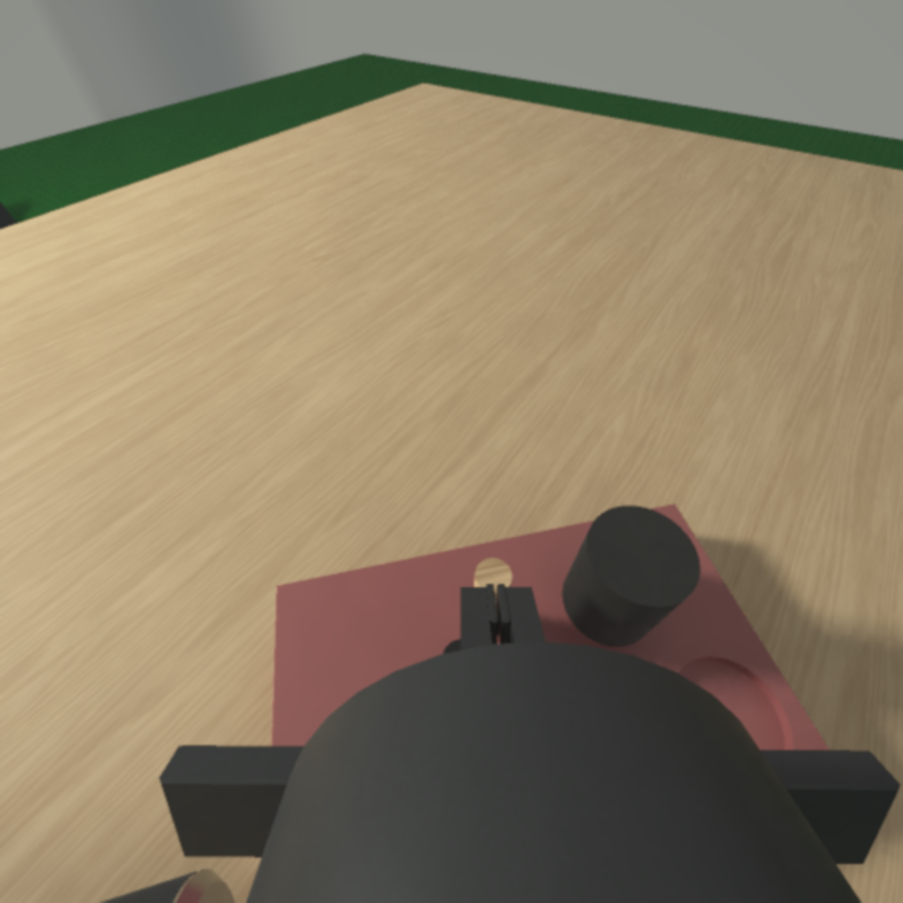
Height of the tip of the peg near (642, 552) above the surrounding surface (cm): 4.7
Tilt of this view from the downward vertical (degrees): 39
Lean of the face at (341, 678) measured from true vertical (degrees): 90
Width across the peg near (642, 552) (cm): 3.9
